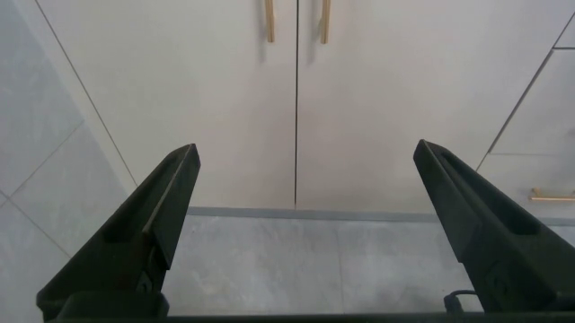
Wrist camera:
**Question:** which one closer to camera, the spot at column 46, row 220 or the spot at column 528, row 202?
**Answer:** The spot at column 46, row 220.

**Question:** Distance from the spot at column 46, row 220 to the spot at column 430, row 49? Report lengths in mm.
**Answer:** 745 mm.

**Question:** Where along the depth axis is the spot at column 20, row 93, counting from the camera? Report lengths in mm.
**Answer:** 474 mm.

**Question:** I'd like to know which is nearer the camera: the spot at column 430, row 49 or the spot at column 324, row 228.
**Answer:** The spot at column 430, row 49.

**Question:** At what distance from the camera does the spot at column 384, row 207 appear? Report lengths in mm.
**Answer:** 763 mm.

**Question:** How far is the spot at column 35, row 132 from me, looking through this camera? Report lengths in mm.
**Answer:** 503 mm.

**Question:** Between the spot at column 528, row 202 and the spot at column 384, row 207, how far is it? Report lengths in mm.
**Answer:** 361 mm.

